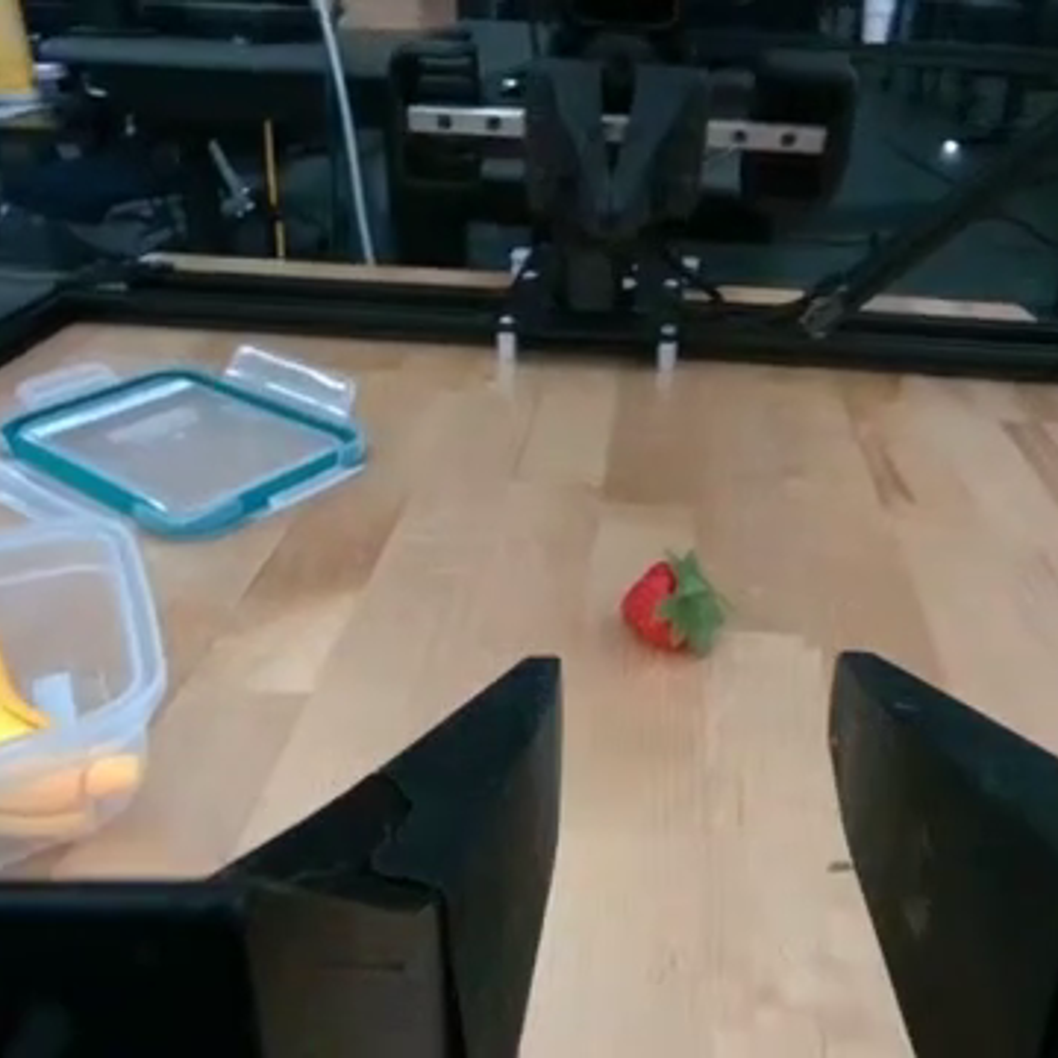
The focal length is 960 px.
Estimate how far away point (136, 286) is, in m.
0.691
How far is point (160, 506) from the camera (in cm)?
43.1
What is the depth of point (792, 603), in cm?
40.6
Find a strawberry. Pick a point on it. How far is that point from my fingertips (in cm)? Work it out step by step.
Where the fingertips would meet: pixel (688, 706), depth ≈ 11.0 cm
Strawberry: pixel (671, 606), depth ≈ 36.0 cm
Ahead = object depth - fingertip depth = 36.0 - 11.0 = 25.0 cm
Right of the fingertips ≈ 1.7 cm
Down from the fingertips ≈ 0.6 cm
Straight-line distance = √(ahead² + right² + down²) = √(25.0² + 1.7² + 0.6²) = 25.1 cm
